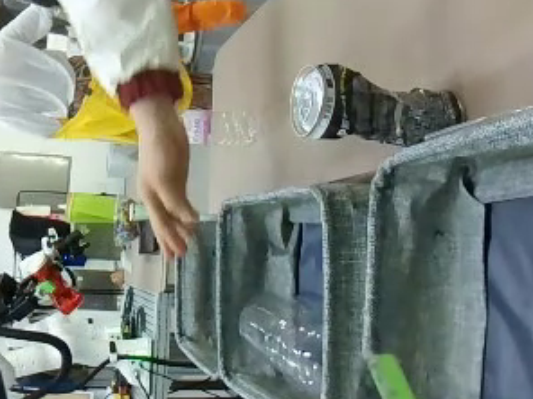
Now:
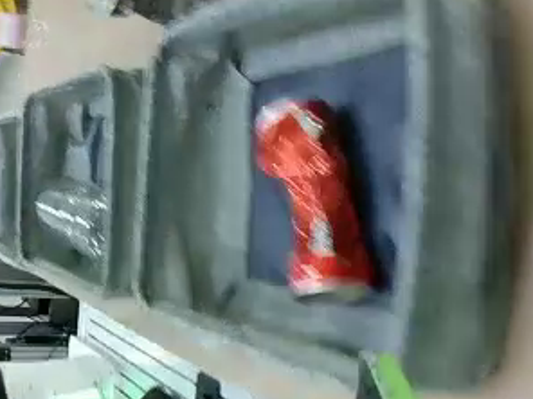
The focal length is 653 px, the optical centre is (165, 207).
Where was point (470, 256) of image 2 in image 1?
out of view
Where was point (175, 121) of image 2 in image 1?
[400, 252]
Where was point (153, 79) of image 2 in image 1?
[374, 208]
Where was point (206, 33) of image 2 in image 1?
[437, 159]
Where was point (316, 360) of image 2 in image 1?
out of view
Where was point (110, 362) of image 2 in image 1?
out of view
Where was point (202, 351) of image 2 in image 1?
out of view
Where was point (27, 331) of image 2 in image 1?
out of view
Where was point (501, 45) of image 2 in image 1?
out of view
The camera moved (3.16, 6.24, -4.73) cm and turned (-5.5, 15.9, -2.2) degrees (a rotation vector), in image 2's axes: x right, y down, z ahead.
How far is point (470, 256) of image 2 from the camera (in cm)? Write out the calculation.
In image 1: out of view, so can't triangulate
Depth ≈ 28.3 cm
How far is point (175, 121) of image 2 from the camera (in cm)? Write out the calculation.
In image 1: (400, 252)
Lens distortion: too large to triangulate
Depth ≈ 53.0 cm
